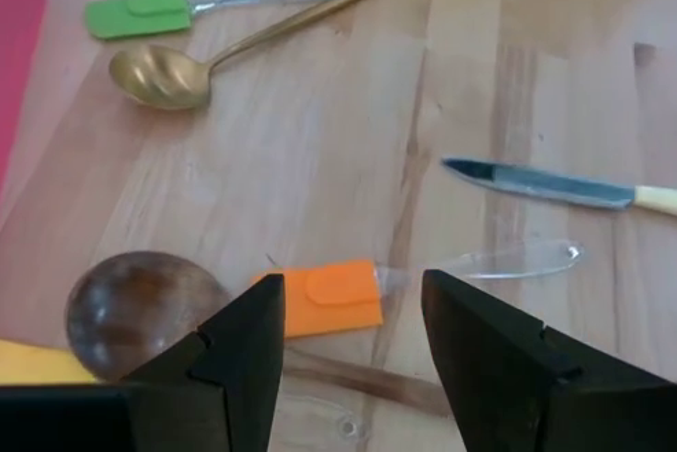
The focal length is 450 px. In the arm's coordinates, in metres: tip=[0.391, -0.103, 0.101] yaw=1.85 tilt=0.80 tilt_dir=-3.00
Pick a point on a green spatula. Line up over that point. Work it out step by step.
Green spatula: pixel (140, 15)
Where the gripper would land: (298, 350)
Offset right in the image ≈ -0.100 m
Offset up in the image ≈ 0.193 m
Image right, in the arm's axes = (cos(yaw), sin(yaw)) = (cos(1.85), sin(1.85)) = (-0.276, 0.961)
Image up, in the arm's axes = (-sin(yaw), cos(yaw)) = (-0.961, -0.276)
Move = offset right × image right + offset up × image up = -0.100 × (-0.276, 0.961) + 0.193 × (-0.961, -0.276) = (-0.158, -0.149) m
New position = tip + move = (0.391, -0.103) + (-0.158, -0.149) = (0.233, -0.252) m
Length of the move = √((-0.158)² + (-0.149)²) = 0.217 m
Already lined up (within 0.02 m)? 0.217 ≥ 0.02, so no
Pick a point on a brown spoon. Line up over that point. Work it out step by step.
Brown spoon: pixel (140, 307)
Where the gripper would land: (298, 350)
Offset right in the image ≈ -0.070 m
Offset up in the image ≈ 0.013 m
Image right, in the arm's axes = (cos(yaw), sin(yaw)) = (cos(1.85), sin(1.85)) = (-0.276, 0.961)
Image up, in the arm's axes = (-sin(yaw), cos(yaw)) = (-0.961, -0.276)
Move = offset right × image right + offset up × image up = -0.070 × (-0.276, 0.961) + 0.013 × (-0.961, -0.276) = (0.007, -0.071) m
New position = tip + move = (0.391, -0.103) + (0.007, -0.071) = (0.398, -0.174) m
Length of the move = √(0.007² + (-0.071)²) = 0.071 m
Already lined up (within 0.02 m)? 0.071 ≥ 0.02, so no
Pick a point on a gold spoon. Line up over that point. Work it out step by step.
Gold spoon: pixel (162, 74)
Where the gripper would land: (298, 350)
Offset right in the image ≈ -0.077 m
Offset up in the image ≈ 0.135 m
Image right, in the arm's axes = (cos(yaw), sin(yaw)) = (cos(1.85), sin(1.85)) = (-0.276, 0.961)
Image up, in the arm's axes = (-sin(yaw), cos(yaw)) = (-0.961, -0.276)
Move = offset right × image right + offset up × image up = -0.077 × (-0.276, 0.961) + 0.135 × (-0.961, -0.276) = (-0.108, -0.111) m
New position = tip + move = (0.391, -0.103) + (-0.108, -0.111) = (0.283, -0.214) m
Length of the move = √((-0.108)² + (-0.111)²) = 0.155 m
Already lined up (within 0.02 m)? 0.155 ≥ 0.02, so no
